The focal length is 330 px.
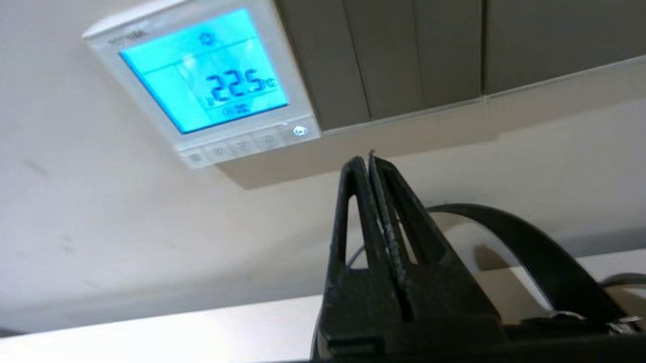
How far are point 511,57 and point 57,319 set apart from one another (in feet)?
1.776

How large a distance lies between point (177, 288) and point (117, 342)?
93 millimetres

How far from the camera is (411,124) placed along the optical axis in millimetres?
198

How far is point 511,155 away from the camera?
0.219 m

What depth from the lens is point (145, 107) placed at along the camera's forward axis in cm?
16.7

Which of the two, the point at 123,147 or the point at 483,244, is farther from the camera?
the point at 483,244

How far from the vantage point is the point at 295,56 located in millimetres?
153

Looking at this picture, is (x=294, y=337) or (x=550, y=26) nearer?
(x=550, y=26)

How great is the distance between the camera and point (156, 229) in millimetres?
271

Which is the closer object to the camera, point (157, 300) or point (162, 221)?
point (162, 221)

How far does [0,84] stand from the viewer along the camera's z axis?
0.572 feet

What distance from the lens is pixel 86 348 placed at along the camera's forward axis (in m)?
0.361

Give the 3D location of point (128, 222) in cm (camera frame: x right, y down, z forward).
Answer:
(-16.1, 3.2, 26.3)

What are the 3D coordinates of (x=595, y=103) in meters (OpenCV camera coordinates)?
(0.160, -0.047, 0.191)

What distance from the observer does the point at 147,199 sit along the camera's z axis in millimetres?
244

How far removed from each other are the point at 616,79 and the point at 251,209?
24.6cm

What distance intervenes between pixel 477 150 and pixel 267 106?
139 mm

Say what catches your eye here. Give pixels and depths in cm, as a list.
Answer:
- panel (202,75): 15.6 cm
